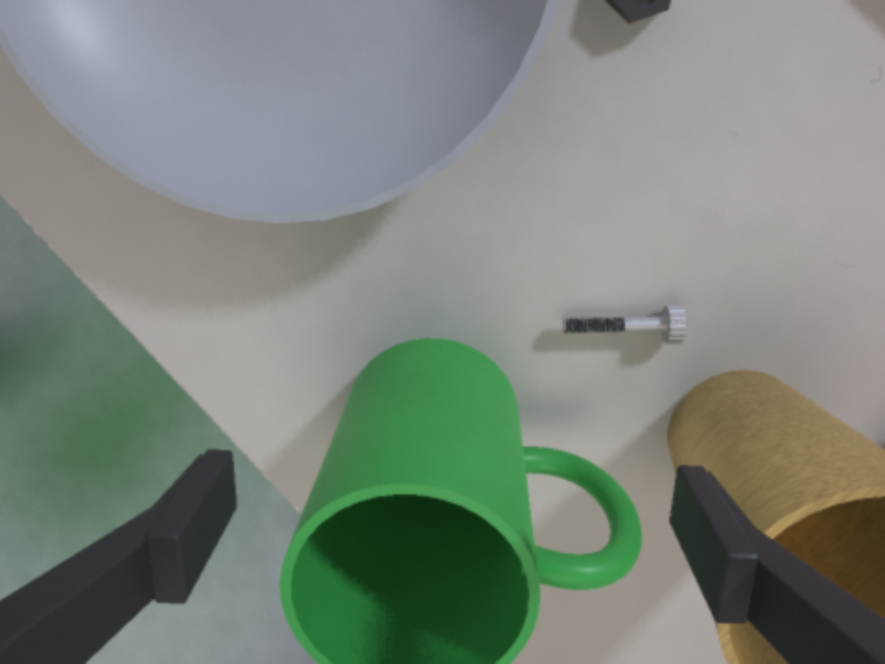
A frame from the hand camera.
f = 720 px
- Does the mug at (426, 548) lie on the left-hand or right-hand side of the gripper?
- left
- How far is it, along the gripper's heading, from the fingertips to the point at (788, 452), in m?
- 0.050 m
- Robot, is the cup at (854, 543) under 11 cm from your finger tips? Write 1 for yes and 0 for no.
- 0
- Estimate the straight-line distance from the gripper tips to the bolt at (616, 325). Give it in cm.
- 13.1 cm
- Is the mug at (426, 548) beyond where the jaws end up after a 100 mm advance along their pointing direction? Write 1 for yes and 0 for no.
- 0
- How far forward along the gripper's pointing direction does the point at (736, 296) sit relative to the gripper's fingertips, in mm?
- 125 mm
